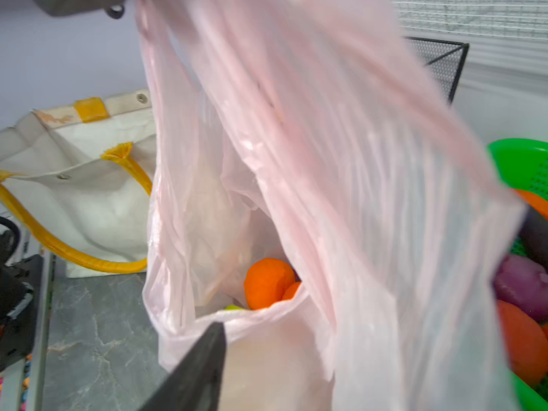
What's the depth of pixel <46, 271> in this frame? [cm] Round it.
Roughly 49 cm.
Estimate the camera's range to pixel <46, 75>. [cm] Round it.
I'd estimate 55 cm.
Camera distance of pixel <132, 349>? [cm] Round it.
Its depth is about 37 cm.
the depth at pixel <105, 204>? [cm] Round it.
That's 37 cm.
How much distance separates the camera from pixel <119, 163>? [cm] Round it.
I'd say 29 cm.
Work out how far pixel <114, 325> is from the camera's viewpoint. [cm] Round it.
I'd estimate 40 cm.
